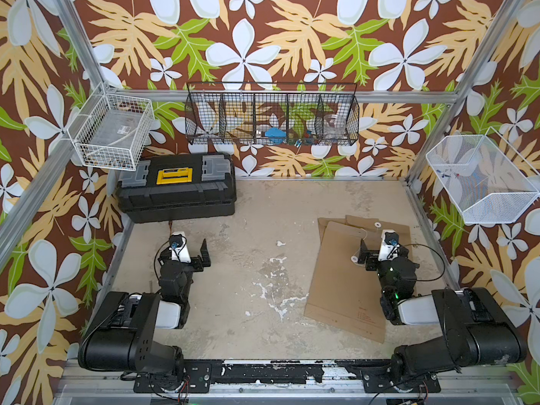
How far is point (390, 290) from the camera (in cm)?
73.9
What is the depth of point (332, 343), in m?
0.818
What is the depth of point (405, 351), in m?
0.652
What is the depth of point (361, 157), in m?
1.189
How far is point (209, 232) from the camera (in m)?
1.057
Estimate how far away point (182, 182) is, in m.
0.981
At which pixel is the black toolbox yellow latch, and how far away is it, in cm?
(173, 186), 97.7 cm
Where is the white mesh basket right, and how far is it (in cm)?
(469, 166), 90.5 cm
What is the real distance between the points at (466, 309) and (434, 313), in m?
0.058
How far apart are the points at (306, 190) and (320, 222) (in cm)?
18.6
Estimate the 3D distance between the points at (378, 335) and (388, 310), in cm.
17.0
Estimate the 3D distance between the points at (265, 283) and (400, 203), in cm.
65.6
